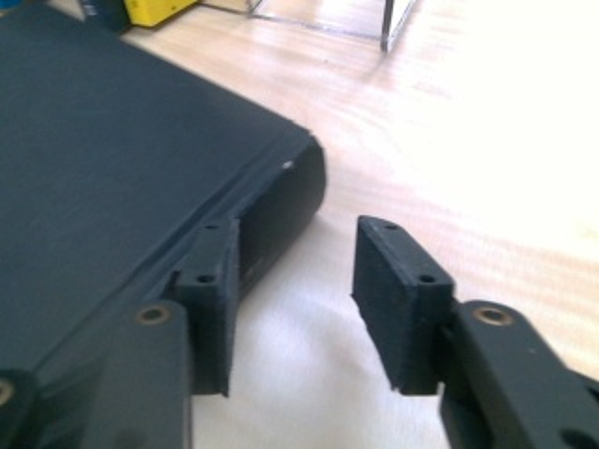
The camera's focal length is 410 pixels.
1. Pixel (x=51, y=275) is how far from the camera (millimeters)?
About 86 mm
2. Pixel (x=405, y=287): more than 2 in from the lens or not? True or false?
True
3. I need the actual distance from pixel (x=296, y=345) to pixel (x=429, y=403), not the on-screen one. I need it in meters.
About 0.041 m
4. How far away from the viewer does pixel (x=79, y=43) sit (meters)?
About 0.155 m
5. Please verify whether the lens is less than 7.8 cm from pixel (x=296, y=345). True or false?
False
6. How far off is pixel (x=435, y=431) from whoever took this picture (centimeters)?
About 11.6 cm
